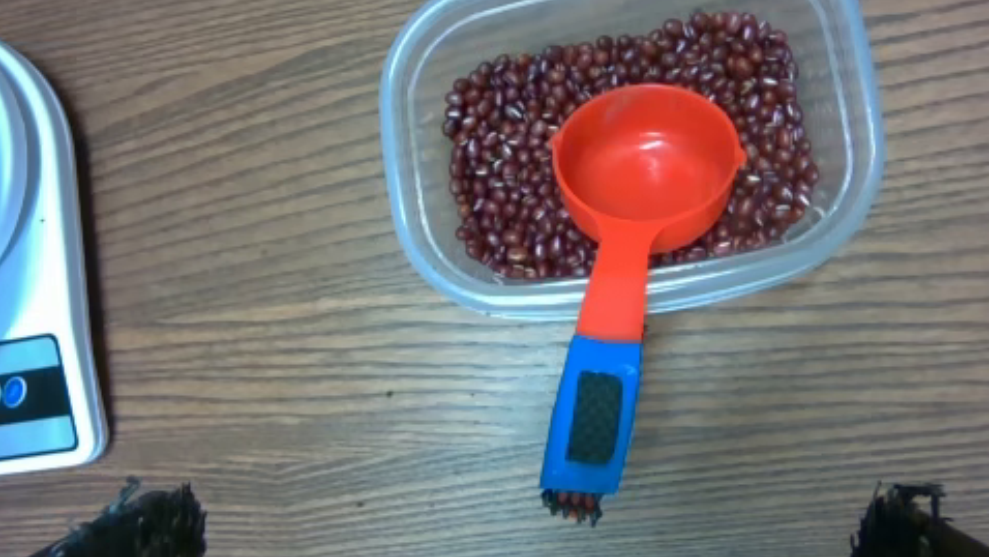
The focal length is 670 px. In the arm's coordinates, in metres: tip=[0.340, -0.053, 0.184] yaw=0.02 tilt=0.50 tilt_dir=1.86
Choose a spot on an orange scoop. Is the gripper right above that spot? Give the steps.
Orange scoop: pixel (648, 160)
Where the gripper would land: (586, 424)
Error right in the picture ≈ 0.019 m
Error up in the picture ≈ 0.090 m
Picture right, in the arm's axes = (cos(yaw), sin(yaw)) = (cos(0.02), sin(0.02)) = (1.000, 0.020)
Picture up, in the arm's axes = (-sin(yaw), cos(yaw)) = (-0.020, 1.000)
Move = error right * picture right + error up * picture up = 0.019 * (1.000, 0.020) + 0.090 * (-0.020, 1.000) = (0.017, 0.090) m
Goal = tip + move = (0.340, -0.053) + (0.017, 0.090) = (0.357, 0.037) m
Distance to move = sqrt(0.017^2 + 0.090^2) = 0.092 m
Lined up (within 0.02 m)? 0.092 >= 0.02, so no
